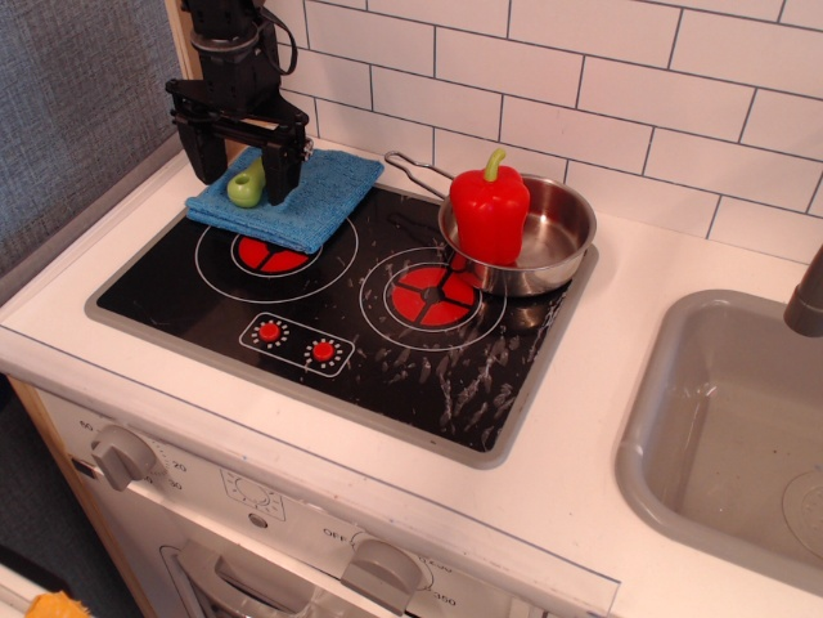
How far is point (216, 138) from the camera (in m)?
0.54
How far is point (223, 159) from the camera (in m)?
0.55
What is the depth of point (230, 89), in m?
0.48
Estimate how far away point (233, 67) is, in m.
0.47
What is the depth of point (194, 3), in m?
0.44
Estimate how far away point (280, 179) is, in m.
0.51
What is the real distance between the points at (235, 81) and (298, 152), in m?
0.06
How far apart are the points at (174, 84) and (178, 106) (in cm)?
1.4
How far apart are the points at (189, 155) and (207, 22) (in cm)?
10.5
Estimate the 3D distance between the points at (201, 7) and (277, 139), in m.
0.09
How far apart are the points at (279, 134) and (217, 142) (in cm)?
6.9
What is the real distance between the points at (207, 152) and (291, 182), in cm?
6.0
